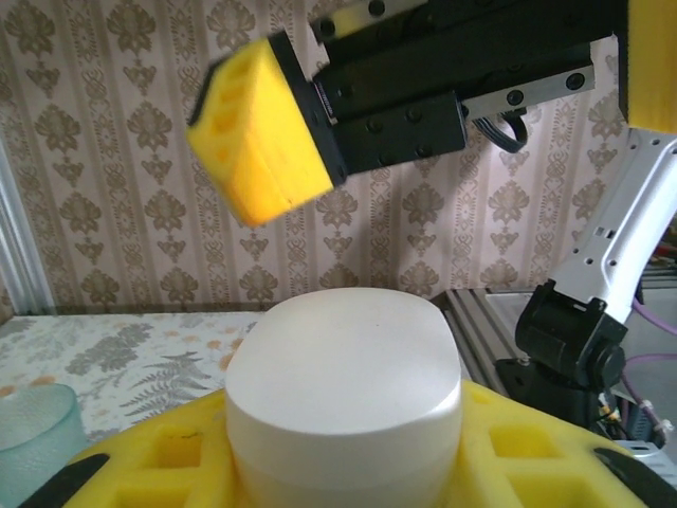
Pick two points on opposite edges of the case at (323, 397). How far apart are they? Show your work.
Actual size ≈ 3.5 cm
Opposite edges: (226, 397), (461, 397)
Apparent size = 461 - 226 = 235 px
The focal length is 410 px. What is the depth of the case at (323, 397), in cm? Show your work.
Depth = focal length · actual size / apparent size = 410 · 3.5 / 235 = 6.1 cm
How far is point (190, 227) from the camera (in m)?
0.68
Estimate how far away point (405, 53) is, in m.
0.15
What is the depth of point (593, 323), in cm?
35.3
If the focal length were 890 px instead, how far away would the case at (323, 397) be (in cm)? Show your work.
Depth = focal length · actual size / apparent size = 890 · 3.5 / 235 = 13.3 cm
